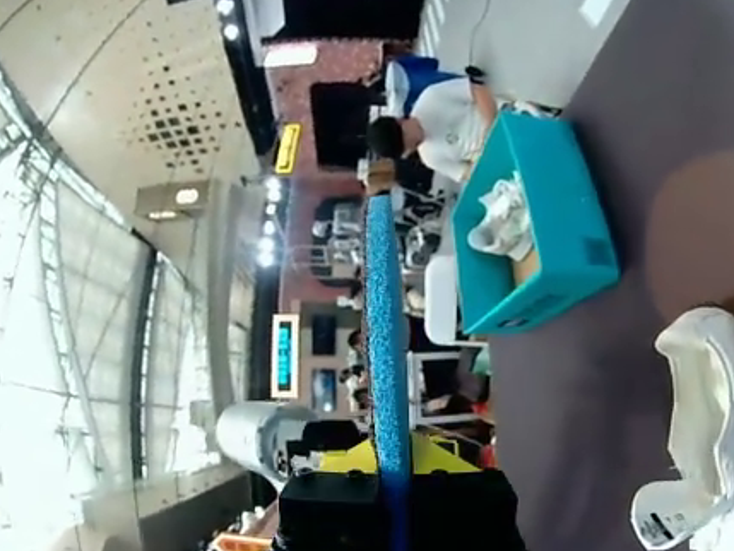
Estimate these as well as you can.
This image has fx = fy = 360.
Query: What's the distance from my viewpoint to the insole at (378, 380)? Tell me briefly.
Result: In camera coordinates, the insole at (378, 380) has a depth of 0.3 ft.
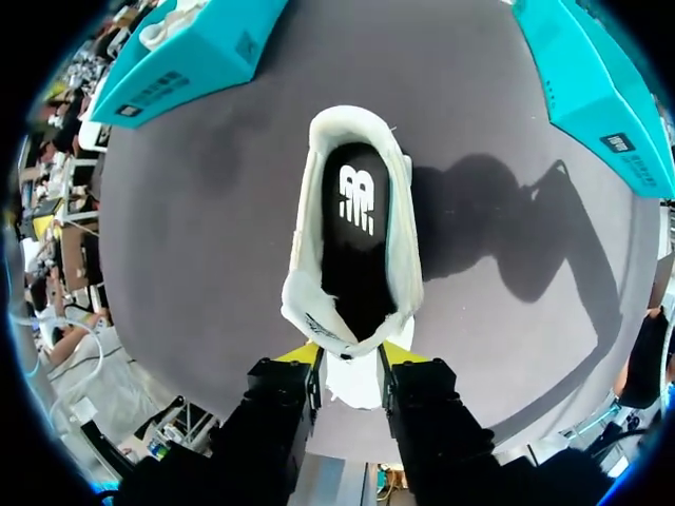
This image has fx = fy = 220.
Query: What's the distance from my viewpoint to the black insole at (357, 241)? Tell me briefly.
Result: In camera coordinates, the black insole at (357, 241) has a depth of 0.6 ft.
